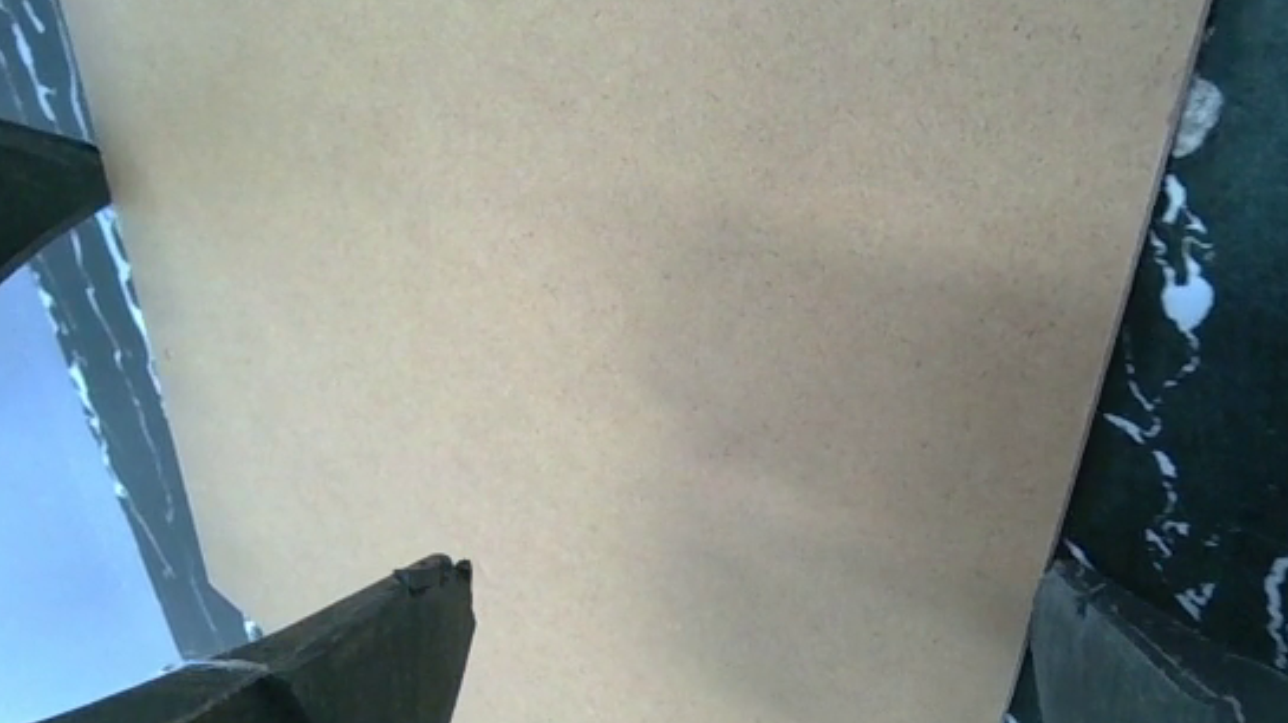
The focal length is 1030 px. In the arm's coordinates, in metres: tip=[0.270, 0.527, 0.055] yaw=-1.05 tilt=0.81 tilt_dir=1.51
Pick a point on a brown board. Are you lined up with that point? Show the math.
Brown board: at (636, 180)
Where the gripper would land if it went straight down: (863, 508)
Gap right in the picture ≈ -0.047 m
Gap up in the picture ≈ 0.047 m
Picture right, in the arm's axes = (cos(yaw), sin(yaw)) = (cos(-1.05), sin(-1.05)) = (0.498, -0.867)
Picture up, in the arm's axes = (-sin(yaw), cos(yaw)) = (0.867, 0.498)
Move = gap right × picture right + gap up × picture up = -0.047 × (0.498, -0.867) + 0.047 × (0.867, 0.498) = (0.017, 0.064) m
Goal = tip + move = (0.270, 0.527) + (0.017, 0.064) = (0.287, 0.591) m
Distance to move = √(0.017² + 0.064²) = 0.066 m
Lined up (within 0.02 m)? 0.066 ≥ 0.02, so no
